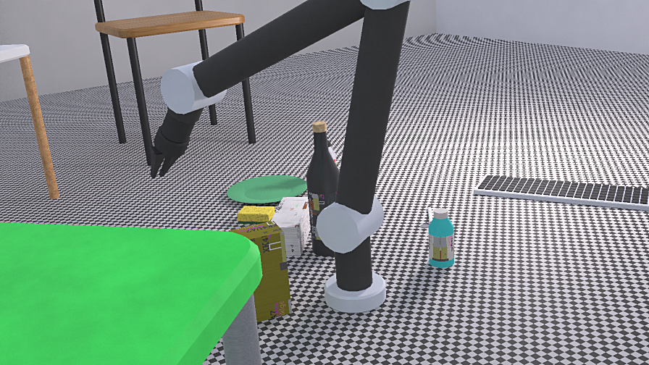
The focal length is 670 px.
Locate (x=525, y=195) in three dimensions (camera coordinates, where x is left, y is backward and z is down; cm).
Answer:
(-52.5, -175.3, 3.3)

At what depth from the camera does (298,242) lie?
4.992ft

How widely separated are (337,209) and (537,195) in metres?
0.744

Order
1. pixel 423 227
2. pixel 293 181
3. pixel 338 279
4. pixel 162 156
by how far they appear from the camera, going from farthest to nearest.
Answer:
pixel 293 181 > pixel 423 227 > pixel 162 156 > pixel 338 279

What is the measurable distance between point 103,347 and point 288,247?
1.163 metres

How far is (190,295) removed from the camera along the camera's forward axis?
1.370 ft

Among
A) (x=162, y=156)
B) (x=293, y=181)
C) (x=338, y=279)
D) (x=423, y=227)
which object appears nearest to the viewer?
(x=338, y=279)

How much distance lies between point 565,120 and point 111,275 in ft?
7.445

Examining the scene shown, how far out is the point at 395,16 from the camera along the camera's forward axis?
1.068m

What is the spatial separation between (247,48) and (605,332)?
80.6cm

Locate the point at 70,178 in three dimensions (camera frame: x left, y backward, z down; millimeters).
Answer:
(839, -2219, -13)

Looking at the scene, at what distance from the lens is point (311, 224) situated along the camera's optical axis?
1515mm

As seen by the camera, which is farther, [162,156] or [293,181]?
[293,181]

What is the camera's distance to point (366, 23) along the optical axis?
42.87 inches

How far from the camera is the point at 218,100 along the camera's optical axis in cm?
139.9

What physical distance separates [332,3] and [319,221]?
0.395 metres

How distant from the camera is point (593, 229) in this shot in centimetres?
155.0

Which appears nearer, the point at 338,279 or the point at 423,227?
the point at 338,279

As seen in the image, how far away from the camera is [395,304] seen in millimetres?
1295

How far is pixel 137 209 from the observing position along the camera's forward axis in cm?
189.4

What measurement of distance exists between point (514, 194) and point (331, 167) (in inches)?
22.59

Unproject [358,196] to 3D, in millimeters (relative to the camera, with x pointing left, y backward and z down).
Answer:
(-62, -1211, 25)
